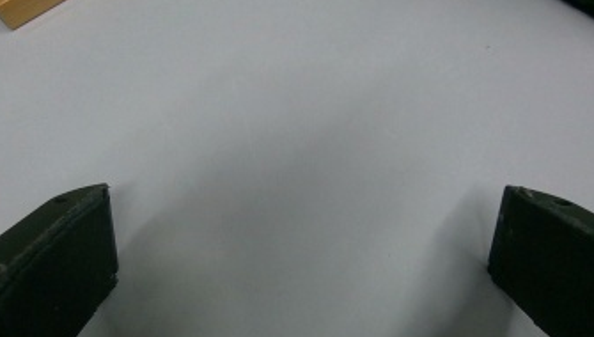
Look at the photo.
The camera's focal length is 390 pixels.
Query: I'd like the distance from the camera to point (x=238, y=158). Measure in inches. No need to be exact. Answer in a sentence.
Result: Point (x=238, y=158) appears at a camera distance of 5 in.
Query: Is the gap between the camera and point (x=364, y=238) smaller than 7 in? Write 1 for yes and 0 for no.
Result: 1
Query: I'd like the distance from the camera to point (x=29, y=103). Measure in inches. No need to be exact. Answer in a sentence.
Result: The camera sees point (x=29, y=103) at a depth of 5 in.
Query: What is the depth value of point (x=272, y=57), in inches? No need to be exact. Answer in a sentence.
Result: The z-distance from the camera to point (x=272, y=57) is 5 in.
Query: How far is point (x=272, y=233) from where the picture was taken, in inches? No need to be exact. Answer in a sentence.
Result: Point (x=272, y=233) appears at a camera distance of 4 in.
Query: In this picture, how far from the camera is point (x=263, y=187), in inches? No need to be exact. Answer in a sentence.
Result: Along the camera's viewing axis, point (x=263, y=187) is 4 in out.
